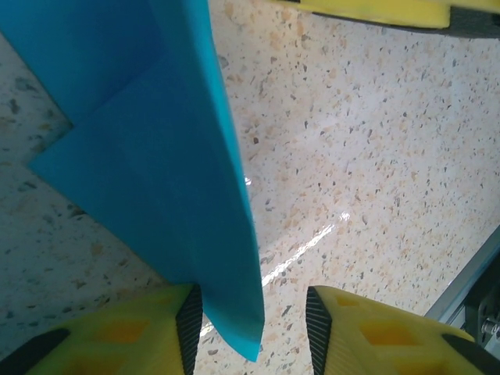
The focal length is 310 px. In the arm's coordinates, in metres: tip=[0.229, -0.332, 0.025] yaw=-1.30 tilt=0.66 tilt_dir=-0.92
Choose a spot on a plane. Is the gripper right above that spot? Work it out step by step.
Plane: at (157, 173)
Where the gripper would land: (241, 288)
Offset right in the image ~ -0.023 m
Offset up in the image ~ 0.040 m
Image right, in the arm's axes = (cos(yaw), sin(yaw)) = (cos(-1.30), sin(-1.30)) = (0.267, -0.964)
Image up, in the arm's axes = (-sin(yaw), cos(yaw)) = (0.964, 0.267)
Move = offset right * image right + offset up * image up = -0.023 * (0.267, -0.964) + 0.040 * (0.964, 0.267) = (0.032, 0.033) m
Target = tip + move = (0.229, -0.332) + (0.032, 0.033) = (0.261, -0.299) m
Length of the move = sqrt(0.032**2 + 0.033**2) = 0.046 m
Lined up (within 0.02 m)? 0.046 >= 0.02, so no
